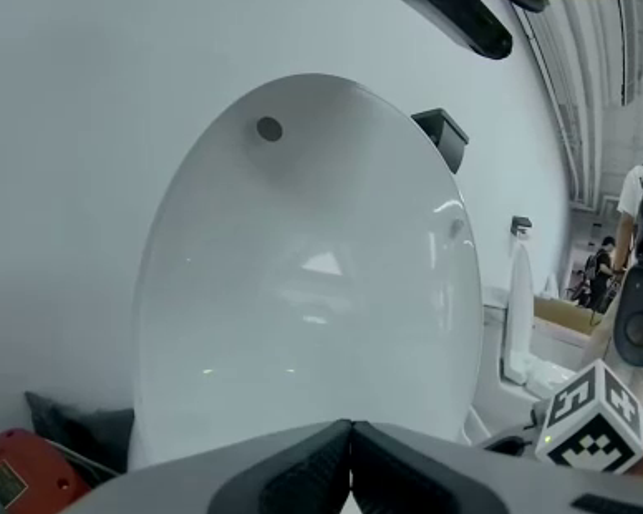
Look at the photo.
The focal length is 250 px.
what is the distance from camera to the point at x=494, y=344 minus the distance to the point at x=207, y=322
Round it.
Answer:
19 inches.
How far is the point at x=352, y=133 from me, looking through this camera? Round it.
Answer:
7 inches.
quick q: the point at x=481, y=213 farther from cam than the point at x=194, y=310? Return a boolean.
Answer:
True
